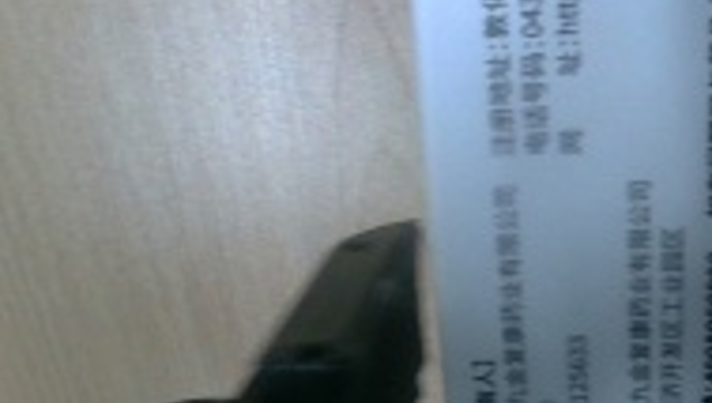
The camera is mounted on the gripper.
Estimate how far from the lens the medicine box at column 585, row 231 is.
I'd estimate 7.5 cm.

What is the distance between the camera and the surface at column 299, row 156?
Roughly 16.7 cm from the viewpoint.

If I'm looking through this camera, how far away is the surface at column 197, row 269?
Looks like 17.8 cm.

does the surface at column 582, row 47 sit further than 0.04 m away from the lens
Yes.

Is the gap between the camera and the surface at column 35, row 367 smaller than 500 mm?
Yes.

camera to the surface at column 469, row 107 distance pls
About 7.4 cm.

